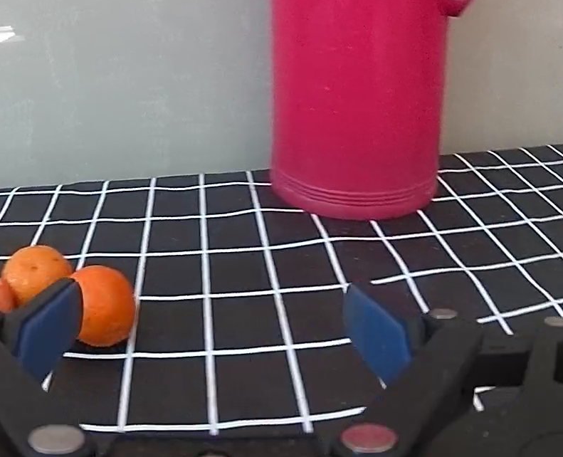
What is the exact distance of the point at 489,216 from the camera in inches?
14.44

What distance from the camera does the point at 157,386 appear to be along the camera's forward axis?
0.750ft

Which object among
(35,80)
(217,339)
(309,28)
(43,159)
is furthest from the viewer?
(43,159)

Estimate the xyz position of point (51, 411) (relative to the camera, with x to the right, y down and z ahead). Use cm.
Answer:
(-2.9, 2.5, 6.2)

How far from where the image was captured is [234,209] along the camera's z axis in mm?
378

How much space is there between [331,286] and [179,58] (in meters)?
0.23

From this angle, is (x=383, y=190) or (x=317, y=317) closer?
(x=317, y=317)

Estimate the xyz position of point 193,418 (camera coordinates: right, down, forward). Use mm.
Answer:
(-35, 81, 213)

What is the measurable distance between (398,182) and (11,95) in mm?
324

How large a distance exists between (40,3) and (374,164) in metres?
0.29

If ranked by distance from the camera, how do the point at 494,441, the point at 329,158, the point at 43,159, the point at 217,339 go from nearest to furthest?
1. the point at 494,441
2. the point at 217,339
3. the point at 329,158
4. the point at 43,159

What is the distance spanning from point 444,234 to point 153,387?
0.21 metres

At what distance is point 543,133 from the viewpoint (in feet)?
1.65

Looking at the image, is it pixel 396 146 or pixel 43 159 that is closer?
pixel 396 146

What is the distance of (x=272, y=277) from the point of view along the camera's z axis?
30.7 centimetres

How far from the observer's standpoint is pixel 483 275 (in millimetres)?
305

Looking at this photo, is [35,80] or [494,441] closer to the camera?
[494,441]

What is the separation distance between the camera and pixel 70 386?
222 mm

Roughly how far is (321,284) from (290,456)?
9.56 inches

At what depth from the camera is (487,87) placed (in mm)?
471

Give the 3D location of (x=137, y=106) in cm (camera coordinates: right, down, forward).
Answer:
(-12.1, -10.2, 42.6)

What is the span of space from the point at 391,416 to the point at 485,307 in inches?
9.20

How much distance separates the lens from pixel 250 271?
312mm
